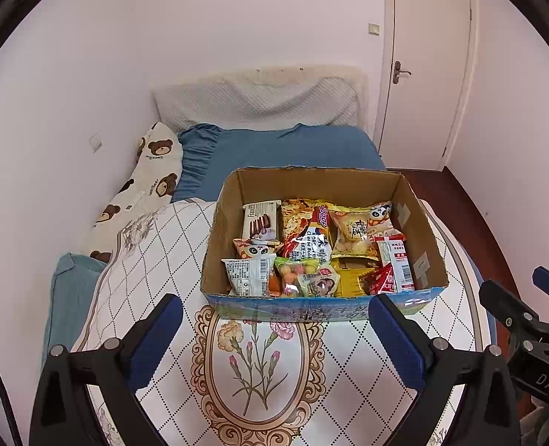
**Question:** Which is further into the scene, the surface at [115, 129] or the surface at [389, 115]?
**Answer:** surface at [389, 115]

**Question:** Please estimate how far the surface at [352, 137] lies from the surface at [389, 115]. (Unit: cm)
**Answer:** 55.0

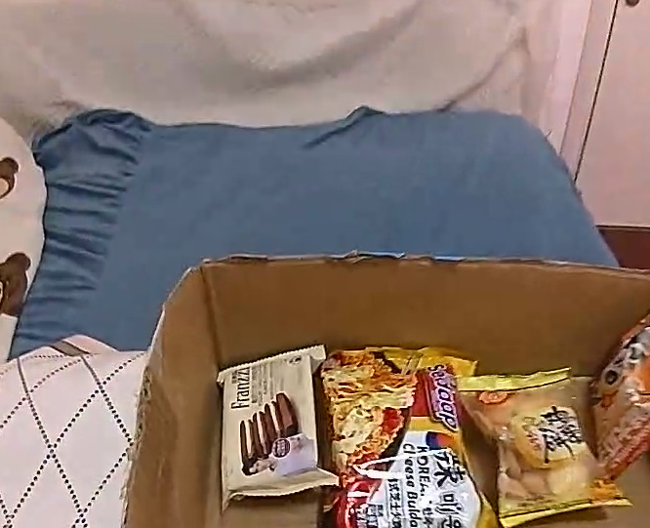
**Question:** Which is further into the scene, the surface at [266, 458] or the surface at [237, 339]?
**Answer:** surface at [237, 339]

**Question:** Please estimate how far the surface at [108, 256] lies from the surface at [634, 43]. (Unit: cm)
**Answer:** 158.1

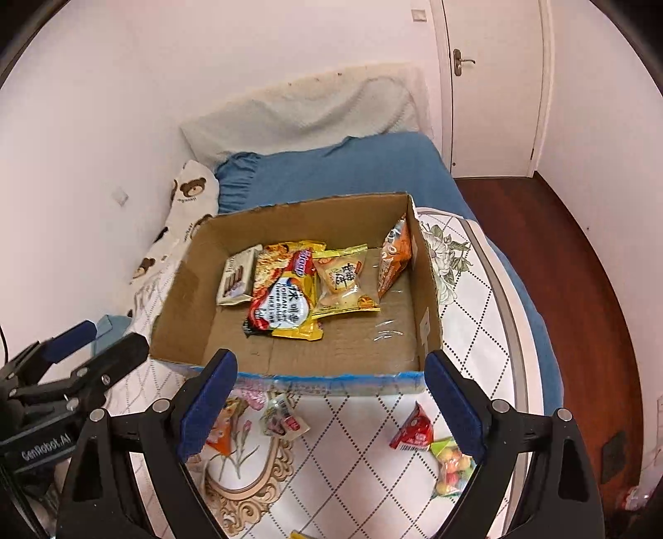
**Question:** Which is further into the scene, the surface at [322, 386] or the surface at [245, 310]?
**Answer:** surface at [245, 310]

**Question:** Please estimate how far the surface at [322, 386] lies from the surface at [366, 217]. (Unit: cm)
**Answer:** 25.0

